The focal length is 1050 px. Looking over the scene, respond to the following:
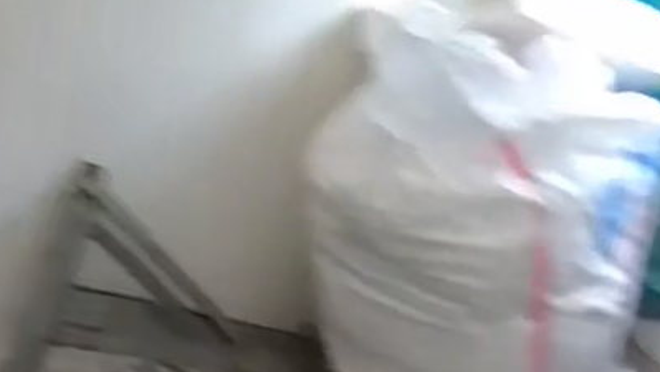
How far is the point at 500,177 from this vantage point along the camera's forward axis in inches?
50.71

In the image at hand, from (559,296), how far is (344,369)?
360 mm

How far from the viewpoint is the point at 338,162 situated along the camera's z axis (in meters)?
1.38

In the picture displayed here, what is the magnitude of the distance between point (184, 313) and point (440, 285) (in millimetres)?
457

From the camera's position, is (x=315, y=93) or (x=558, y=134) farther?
(x=315, y=93)

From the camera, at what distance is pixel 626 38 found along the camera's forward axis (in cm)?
163.3

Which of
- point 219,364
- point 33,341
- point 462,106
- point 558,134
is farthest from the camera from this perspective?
point 219,364

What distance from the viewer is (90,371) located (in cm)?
175.2

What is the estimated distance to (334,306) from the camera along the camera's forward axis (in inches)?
60.07

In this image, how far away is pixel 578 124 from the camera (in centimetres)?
141.0

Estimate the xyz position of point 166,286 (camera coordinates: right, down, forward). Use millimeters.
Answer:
(-252, 155, 1605)

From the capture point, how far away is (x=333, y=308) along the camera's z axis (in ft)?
5.02

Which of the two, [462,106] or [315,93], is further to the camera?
[315,93]

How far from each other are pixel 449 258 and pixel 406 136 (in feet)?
0.56

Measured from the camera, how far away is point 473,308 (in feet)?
4.49

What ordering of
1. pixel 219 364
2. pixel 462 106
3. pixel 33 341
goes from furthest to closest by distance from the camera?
1. pixel 219 364
2. pixel 33 341
3. pixel 462 106

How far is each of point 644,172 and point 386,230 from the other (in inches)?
13.90

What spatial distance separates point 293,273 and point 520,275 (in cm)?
53.3

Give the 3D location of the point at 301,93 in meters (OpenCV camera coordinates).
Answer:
(-0.045, -0.146, 1.680)

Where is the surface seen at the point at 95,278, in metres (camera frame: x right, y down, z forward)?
(-0.344, 0.135, 1.518)

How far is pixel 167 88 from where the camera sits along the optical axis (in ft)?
6.65

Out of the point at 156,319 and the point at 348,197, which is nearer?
the point at 348,197

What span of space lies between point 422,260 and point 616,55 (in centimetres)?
50.2
